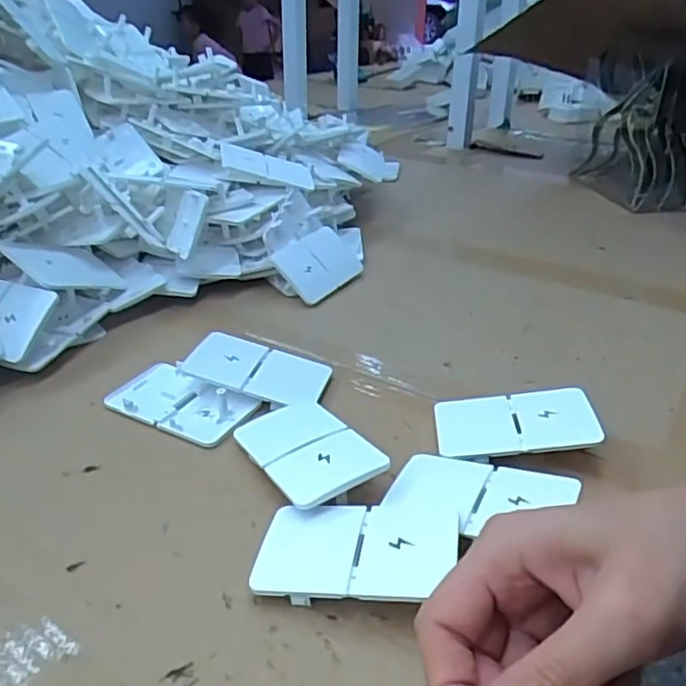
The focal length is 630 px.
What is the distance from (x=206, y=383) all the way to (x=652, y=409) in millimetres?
277

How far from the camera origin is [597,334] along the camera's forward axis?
1.566 ft

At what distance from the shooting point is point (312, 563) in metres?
0.274

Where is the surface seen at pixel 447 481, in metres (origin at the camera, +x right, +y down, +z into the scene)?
(0.052, 0.069, 0.318)

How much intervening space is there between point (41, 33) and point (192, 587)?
1.778 ft

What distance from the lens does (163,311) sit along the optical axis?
498 millimetres

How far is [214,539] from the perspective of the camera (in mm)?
300

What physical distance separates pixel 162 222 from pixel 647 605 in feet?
1.565

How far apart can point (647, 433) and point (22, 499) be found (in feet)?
1.139

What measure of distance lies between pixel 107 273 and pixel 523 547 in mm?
393

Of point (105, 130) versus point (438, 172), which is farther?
point (438, 172)

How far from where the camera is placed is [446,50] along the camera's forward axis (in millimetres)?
1709

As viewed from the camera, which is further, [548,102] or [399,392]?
[548,102]

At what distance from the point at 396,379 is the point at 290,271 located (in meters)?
0.145

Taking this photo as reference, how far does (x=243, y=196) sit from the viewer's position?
1.843ft

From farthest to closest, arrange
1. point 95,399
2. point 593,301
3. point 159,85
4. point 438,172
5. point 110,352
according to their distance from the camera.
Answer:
point 438,172
point 159,85
point 593,301
point 110,352
point 95,399

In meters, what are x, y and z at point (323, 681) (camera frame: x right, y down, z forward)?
(-0.007, 0.129, 0.242)

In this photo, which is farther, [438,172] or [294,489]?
[438,172]

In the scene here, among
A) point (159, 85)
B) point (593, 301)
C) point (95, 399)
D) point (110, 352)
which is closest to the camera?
point (95, 399)

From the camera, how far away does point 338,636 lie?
0.257m

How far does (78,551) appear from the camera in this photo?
29.5 centimetres

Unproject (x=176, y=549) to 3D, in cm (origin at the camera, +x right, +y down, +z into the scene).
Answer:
(-7.7, 9.6, 29.5)

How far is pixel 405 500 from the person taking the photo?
0.305 m
